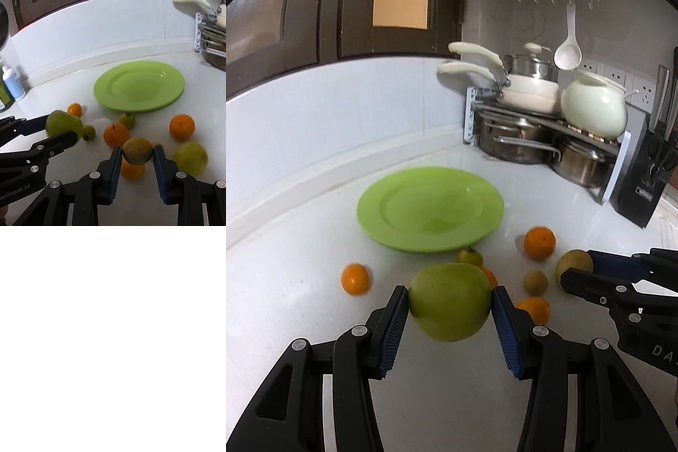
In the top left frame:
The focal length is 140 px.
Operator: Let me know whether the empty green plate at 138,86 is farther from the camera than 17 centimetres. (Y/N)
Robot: Y
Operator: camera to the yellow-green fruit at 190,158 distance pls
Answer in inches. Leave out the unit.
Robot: 5.2
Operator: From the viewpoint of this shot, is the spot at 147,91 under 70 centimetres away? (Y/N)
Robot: Y
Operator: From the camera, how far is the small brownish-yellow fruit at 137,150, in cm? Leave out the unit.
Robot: 11.2
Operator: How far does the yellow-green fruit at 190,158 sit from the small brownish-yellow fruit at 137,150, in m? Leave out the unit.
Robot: 0.073
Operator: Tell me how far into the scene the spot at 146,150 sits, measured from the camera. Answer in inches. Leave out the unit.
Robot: 4.4
